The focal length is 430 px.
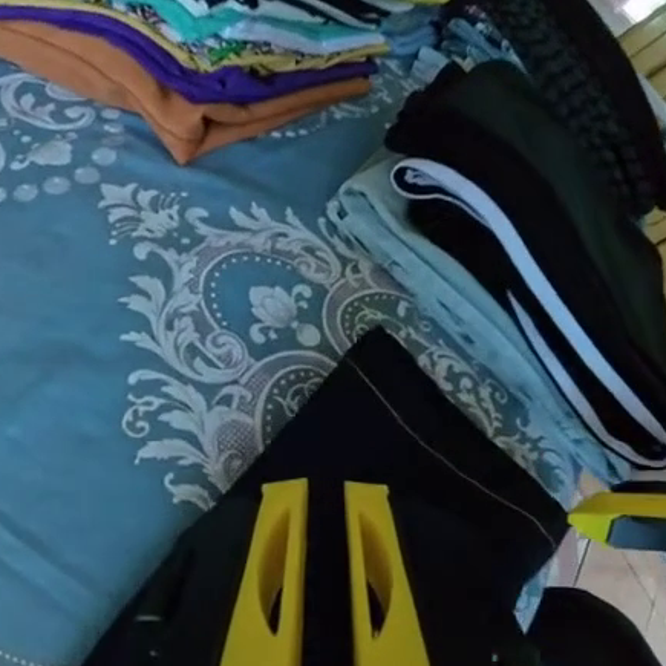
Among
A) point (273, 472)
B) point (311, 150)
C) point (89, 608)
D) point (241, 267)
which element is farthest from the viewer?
point (311, 150)

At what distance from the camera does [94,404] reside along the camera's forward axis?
352 mm

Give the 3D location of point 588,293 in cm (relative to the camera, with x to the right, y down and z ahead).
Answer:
(30.0, -6.8, 48.1)

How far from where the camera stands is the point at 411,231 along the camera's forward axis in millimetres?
534

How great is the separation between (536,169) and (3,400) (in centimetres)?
58.0

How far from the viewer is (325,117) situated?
0.70m

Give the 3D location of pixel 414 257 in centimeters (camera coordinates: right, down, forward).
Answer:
(9.9, -9.6, 54.7)

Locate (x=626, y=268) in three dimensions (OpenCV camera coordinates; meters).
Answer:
(0.465, -0.142, 0.629)

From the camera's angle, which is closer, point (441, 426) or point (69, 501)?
point (69, 501)

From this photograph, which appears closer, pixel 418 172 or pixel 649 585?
pixel 418 172

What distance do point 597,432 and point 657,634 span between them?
2614 mm

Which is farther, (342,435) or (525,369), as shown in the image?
(525,369)

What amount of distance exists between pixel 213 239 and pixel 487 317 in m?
0.34

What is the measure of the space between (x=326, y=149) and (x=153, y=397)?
464mm

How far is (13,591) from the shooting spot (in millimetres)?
245

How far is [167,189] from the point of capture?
1.645 ft

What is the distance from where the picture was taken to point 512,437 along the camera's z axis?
1.821 feet

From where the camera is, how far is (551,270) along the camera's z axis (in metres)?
0.48

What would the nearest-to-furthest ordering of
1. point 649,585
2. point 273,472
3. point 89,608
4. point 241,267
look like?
point 89,608 < point 273,472 < point 241,267 < point 649,585

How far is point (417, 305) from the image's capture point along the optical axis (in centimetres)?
58.1

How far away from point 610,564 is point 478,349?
212.2 cm

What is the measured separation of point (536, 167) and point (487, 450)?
1.133 ft

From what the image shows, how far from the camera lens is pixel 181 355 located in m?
0.41
